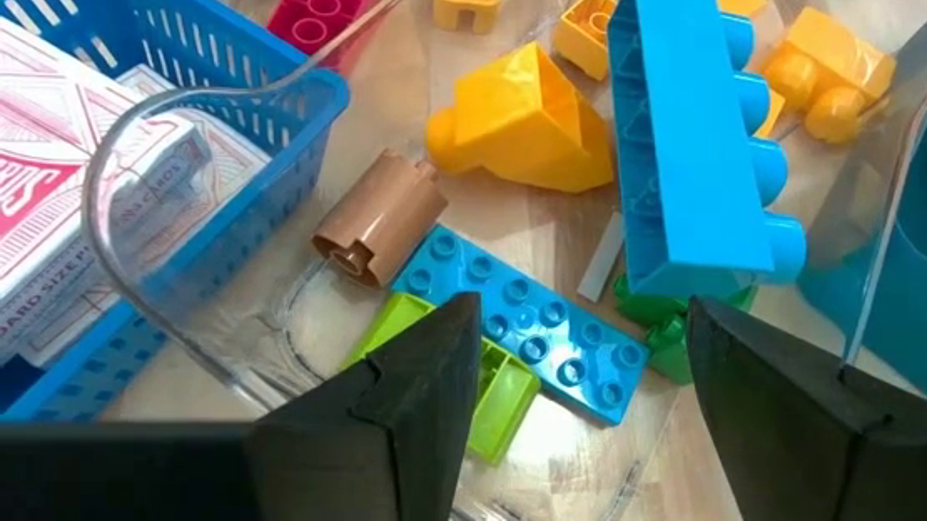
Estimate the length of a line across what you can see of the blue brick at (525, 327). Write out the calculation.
Physical size ~ 9.5 cm
Edge pixels: (411, 260), (632, 391)
Size in the image = sqrt((632 - 411)**2 + (391 - 260)**2) = 257 px
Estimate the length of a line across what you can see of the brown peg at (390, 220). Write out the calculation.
Physical size ~ 3.0 cm
Edge pixels: (349, 189), (418, 242)
Size in the image = sqrt((418 - 349)**2 + (242 - 189)**2) = 87 px
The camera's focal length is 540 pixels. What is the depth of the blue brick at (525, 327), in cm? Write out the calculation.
Depth = focal length * physical size / size in the image = 540 * 9.5 / 257 = 20.0 cm
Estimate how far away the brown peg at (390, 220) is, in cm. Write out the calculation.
Depth = focal length * physical size / size in the image = 540 * 3.0 / 87 = 18.6 cm
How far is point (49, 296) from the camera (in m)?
0.144
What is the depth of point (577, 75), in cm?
27.5
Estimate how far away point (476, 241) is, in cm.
22.6
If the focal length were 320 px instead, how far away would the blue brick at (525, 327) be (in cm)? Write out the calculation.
Depth = focal length * physical size / size in the image = 320 * 9.5 / 257 = 11.8 cm
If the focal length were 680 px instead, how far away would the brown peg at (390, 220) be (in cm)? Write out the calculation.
Depth = focal length * physical size / size in the image = 680 * 3.0 / 87 = 23.4 cm
